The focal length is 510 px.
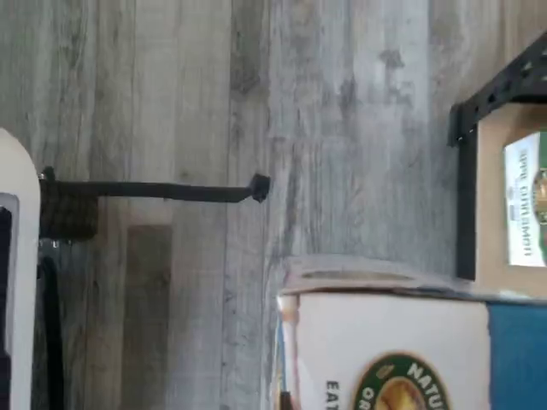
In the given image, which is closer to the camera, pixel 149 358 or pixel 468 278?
pixel 468 278

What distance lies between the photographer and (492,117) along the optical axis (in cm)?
55.4

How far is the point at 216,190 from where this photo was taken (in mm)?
639

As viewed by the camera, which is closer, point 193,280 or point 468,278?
point 468,278

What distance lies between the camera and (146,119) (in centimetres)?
65.0

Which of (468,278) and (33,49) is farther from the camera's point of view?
(33,49)

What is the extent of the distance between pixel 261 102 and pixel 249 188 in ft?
0.357

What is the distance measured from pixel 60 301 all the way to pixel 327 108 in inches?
15.96

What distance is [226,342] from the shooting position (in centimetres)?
62.1

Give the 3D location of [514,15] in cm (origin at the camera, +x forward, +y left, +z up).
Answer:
(64.8, -29.3, 24.8)

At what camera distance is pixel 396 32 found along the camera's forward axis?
2.128ft

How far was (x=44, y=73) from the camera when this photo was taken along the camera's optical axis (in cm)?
65.8

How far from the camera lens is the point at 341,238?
627 mm

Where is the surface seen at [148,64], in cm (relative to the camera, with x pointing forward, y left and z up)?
(65.5, 16.8, 19.0)

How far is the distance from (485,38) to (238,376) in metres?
0.513

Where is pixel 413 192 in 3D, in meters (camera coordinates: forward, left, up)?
(0.630, -0.162, 0.027)

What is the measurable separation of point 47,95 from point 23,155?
11.43 inches

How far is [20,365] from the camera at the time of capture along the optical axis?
0.382 m

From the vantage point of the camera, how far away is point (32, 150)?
0.650 meters

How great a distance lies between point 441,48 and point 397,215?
0.710 feet

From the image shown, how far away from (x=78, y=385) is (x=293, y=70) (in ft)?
1.529
